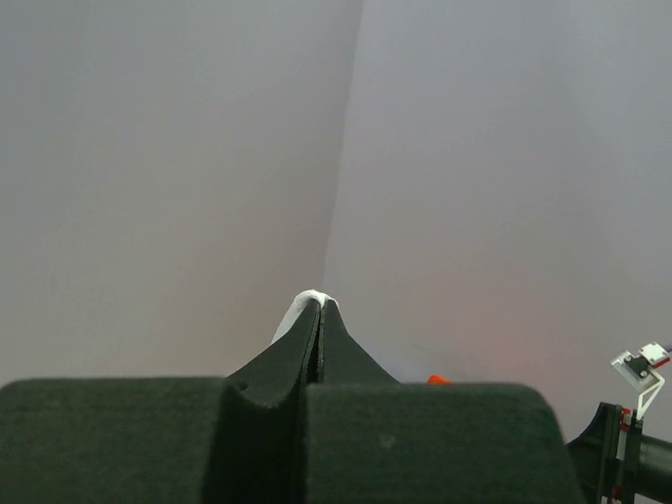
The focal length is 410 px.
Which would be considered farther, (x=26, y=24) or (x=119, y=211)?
(x=119, y=211)

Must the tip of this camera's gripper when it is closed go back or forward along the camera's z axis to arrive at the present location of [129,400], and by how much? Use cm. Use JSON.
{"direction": "back", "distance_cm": 11.7}

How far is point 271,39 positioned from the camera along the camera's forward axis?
0.579 m

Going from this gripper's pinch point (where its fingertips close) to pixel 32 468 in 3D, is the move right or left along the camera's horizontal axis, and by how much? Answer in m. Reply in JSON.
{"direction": "left", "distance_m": 0.016}

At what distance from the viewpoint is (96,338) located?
0.540 metres

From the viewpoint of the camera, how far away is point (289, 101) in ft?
2.167

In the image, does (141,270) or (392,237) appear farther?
(392,237)

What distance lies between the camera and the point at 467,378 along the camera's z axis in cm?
82.1

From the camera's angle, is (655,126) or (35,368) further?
(655,126)

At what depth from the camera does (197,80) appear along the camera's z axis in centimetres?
51.5

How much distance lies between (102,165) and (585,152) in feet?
2.138

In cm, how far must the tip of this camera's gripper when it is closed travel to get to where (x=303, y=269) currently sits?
74.3

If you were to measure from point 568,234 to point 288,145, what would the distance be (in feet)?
1.567

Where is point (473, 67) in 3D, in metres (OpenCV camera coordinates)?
(0.216, -0.304, 0.655)

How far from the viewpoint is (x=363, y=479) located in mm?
29

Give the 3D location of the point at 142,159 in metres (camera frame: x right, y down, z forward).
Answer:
(-0.240, -0.120, 0.499)

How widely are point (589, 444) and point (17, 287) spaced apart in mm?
607

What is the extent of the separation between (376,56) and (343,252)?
1.302ft

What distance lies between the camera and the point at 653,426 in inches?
25.44

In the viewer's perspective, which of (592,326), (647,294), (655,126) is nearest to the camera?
(655,126)

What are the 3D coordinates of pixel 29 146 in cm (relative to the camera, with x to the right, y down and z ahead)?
(-30.4, -10.9, 40.0)

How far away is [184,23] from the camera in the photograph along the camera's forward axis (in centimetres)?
47.2

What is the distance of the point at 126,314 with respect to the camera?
22.27 inches

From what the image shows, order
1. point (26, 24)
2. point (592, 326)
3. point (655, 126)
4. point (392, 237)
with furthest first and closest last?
point (392, 237), point (592, 326), point (655, 126), point (26, 24)

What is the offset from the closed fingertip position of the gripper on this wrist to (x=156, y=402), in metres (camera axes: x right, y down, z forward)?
(-0.008, -0.007, -0.117)

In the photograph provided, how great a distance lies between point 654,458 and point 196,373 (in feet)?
2.133

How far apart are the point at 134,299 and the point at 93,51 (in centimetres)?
31.1
